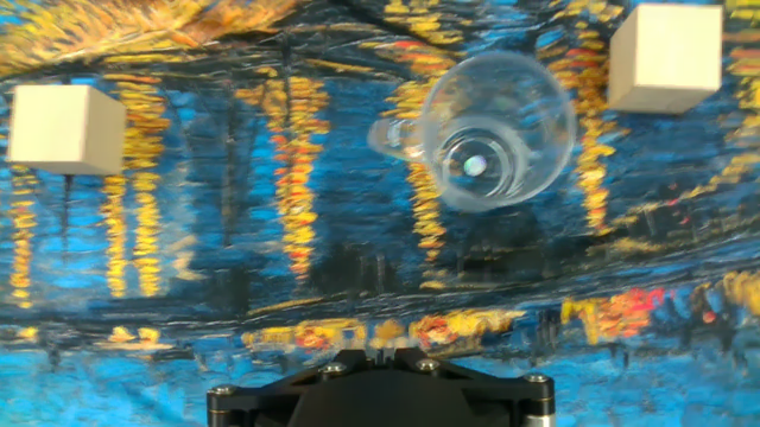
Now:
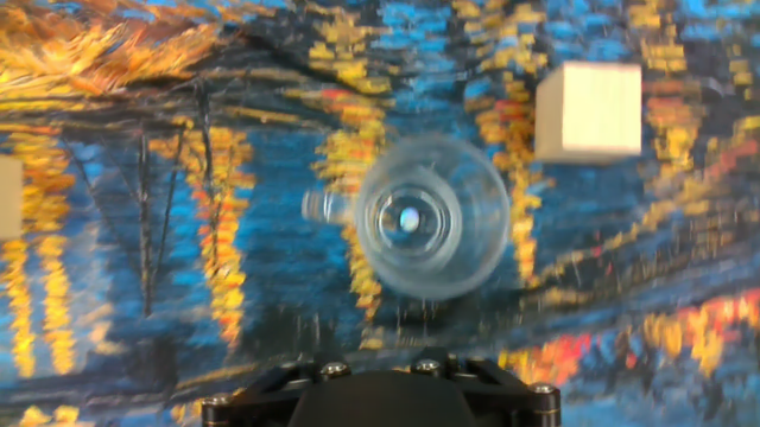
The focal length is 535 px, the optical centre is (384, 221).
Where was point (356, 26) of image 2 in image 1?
out of view
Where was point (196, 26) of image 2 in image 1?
out of view
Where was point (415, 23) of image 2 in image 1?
out of view
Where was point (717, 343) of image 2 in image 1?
out of view
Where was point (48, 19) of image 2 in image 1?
out of view
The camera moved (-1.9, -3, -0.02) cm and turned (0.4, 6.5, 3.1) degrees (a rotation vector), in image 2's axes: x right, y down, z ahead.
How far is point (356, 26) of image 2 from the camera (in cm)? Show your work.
Same point in image 1: out of view, so can't triangulate
Depth: about 44.6 cm
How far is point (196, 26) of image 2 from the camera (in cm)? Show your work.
Same point in image 1: out of view, so can't triangulate
Depth: about 43.7 cm
